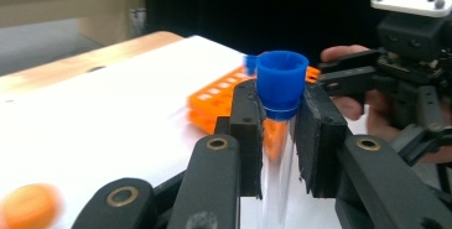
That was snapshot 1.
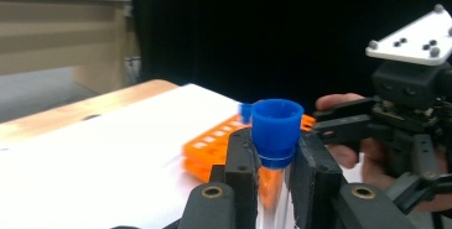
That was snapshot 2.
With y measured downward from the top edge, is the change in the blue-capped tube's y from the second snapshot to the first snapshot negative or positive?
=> negative
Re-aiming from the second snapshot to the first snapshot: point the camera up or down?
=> down
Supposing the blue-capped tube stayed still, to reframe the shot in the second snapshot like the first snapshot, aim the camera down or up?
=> down
